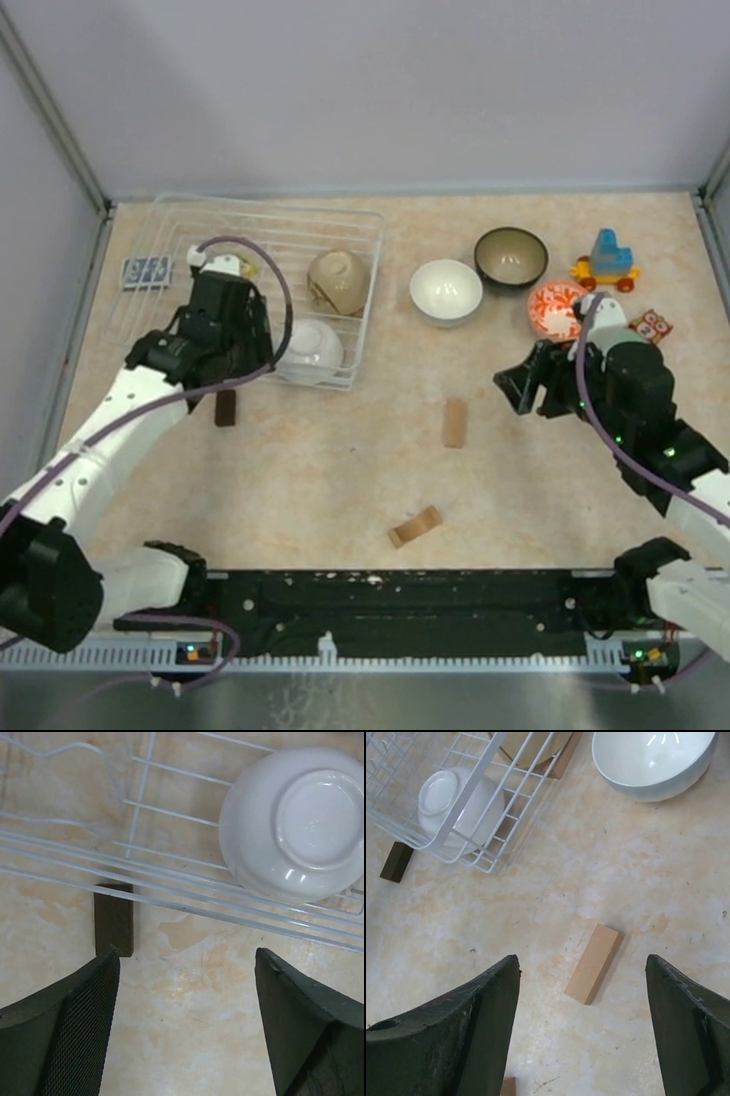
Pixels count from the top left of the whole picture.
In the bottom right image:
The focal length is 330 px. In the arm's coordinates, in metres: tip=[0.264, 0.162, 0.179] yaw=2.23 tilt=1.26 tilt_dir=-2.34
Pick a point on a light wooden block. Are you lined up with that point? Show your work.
Light wooden block: at (593, 963)
Spot straight below the gripper: (658, 1000)
Error right in the picture ≈ -0.056 m
Error up in the picture ≈ 0.034 m
Picture right, in the arm's axes = (cos(yaw), sin(yaw)) = (cos(2.23), sin(2.23)) = (-0.612, 0.790)
Picture up, in the arm's axes = (-sin(yaw), cos(yaw)) = (-0.790, -0.612)
Move = error right × picture right + error up × picture up = -0.056 × (-0.612, 0.790) + 0.034 × (-0.790, -0.612) = (0.007, -0.065) m
New position = tip + move = (0.264, 0.162) + (0.007, -0.065) = (0.271, 0.097) m
Length of the move = √(0.007² + (-0.065)²) = 0.065 m
Lined up (within 0.02 m)? 0.065 ≥ 0.02, so no
